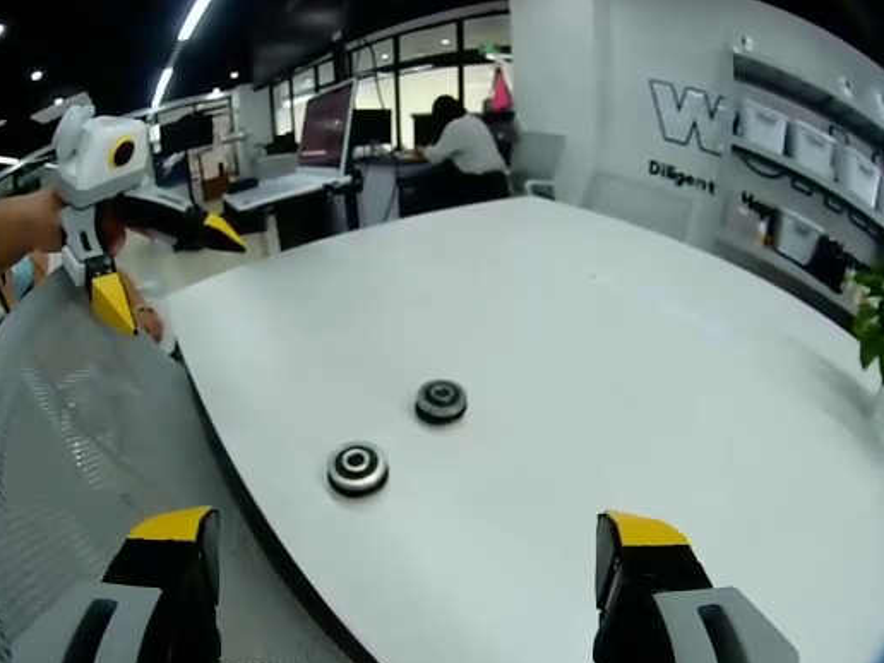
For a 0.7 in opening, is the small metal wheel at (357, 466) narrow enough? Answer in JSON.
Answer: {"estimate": false}
